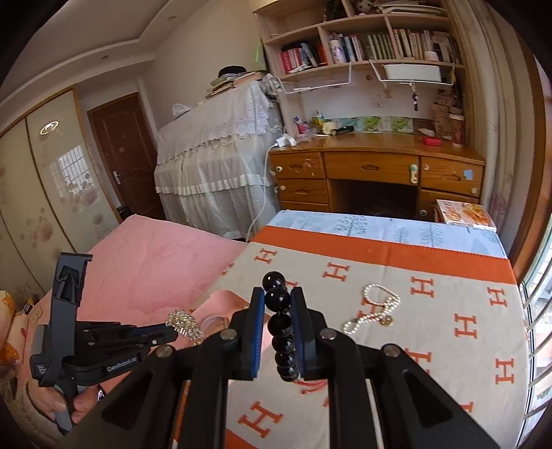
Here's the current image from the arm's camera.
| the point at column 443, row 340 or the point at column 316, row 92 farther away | point at column 316, row 92 |
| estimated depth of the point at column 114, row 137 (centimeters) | 212 |
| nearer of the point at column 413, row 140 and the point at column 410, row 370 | point at column 410, row 370 |
